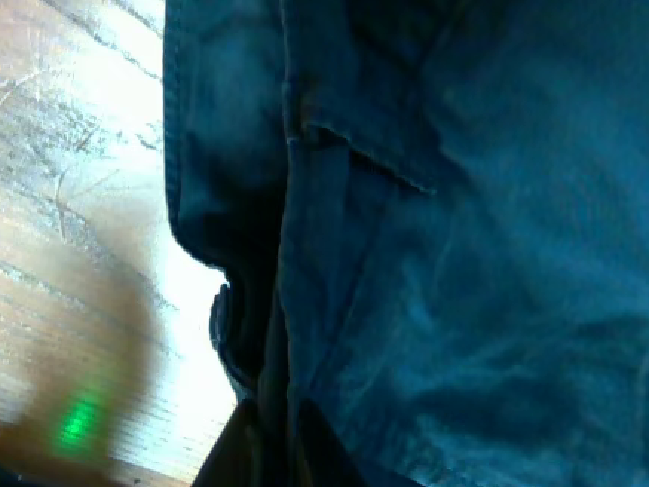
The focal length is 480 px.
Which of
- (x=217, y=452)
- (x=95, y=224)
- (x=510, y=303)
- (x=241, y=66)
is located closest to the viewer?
(x=217, y=452)

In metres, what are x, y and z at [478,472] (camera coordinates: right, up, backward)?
(0.060, -0.090, -0.192)

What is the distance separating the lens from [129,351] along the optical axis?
163mm

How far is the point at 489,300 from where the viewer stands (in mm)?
154

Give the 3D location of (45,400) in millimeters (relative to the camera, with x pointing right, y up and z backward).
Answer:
(-109, -61, -177)

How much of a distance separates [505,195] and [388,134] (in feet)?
0.123

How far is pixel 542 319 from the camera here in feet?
0.523

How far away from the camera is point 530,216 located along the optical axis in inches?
5.46

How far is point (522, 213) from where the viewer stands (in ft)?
0.453

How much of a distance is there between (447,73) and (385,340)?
3.15 inches

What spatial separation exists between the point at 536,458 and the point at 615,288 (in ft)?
0.259

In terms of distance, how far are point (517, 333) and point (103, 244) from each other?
133 mm

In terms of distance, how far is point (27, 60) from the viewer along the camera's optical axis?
106 mm

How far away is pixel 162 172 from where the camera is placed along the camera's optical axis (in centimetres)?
12.5

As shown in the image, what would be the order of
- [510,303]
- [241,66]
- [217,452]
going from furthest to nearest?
[510,303] > [241,66] > [217,452]

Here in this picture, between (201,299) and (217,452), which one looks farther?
(201,299)

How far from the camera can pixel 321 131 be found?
0.119 meters

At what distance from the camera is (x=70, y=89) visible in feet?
0.364

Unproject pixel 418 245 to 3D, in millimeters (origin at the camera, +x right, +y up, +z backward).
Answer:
(27, -1, -142)

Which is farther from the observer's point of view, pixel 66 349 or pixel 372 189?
pixel 66 349

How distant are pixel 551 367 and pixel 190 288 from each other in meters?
0.125

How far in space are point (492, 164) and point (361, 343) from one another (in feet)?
0.212

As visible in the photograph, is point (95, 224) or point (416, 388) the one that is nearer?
point (95, 224)
